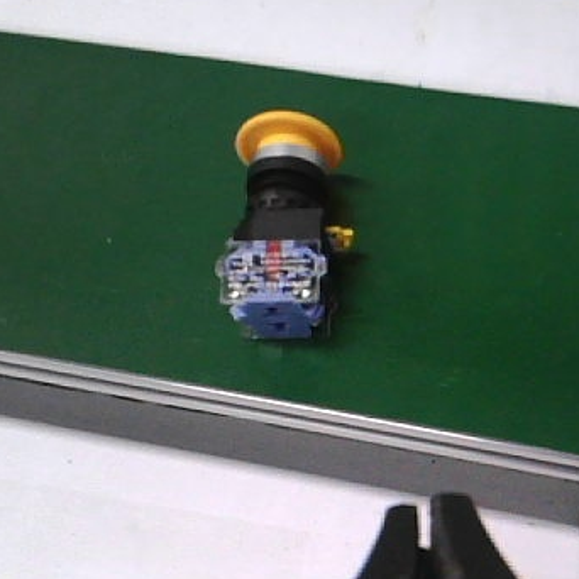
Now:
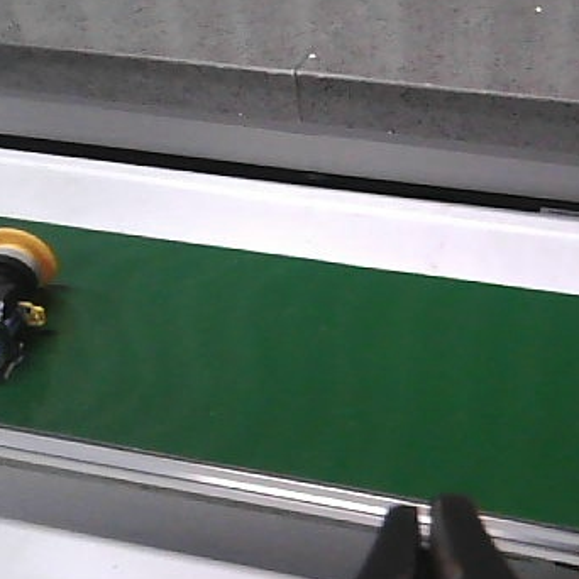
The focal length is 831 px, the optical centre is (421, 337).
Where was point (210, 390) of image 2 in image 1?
[141, 273]
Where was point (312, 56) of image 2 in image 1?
out of view
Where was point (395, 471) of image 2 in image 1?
[371, 382]
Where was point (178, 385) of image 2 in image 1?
[101, 267]
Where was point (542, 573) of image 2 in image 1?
[548, 486]
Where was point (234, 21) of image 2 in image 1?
out of view
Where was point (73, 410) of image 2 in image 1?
out of view
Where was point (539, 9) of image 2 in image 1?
out of view
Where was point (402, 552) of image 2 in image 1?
on the gripper
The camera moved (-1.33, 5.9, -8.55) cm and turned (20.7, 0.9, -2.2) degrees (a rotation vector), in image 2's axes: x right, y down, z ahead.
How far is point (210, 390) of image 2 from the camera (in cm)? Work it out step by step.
Same point in image 1: (141, 273)
Lens distortion: small
Corrected for the turn = (141, 273) rotated by (-20.7, -0.9, 2.2) degrees = (113, 569)
Shift in y = 569 − 390 = 179 px
Pixels from centre = 569 − 337 = 232 px
Depth = (focal length × move down − pixels from centre × move ahead) ÷ shift = (831 × 5.9 − 232 × (-8.55)) ÷ 179 = (4902.9 − (-1983.6)) ÷ 179 = 6886.5 ÷ 179 = 38.5 cm
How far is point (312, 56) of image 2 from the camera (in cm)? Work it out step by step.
Same point in image 1: out of view, so can't triangulate
Estimated depth ≈ 59.6 cm
